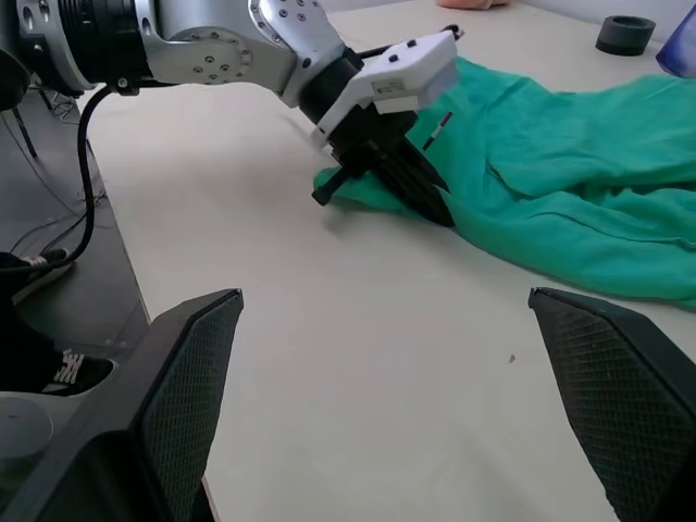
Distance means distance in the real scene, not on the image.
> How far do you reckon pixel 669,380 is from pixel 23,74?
0.328 m
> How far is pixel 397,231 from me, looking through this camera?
0.300 m
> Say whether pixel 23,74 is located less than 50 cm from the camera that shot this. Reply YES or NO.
YES
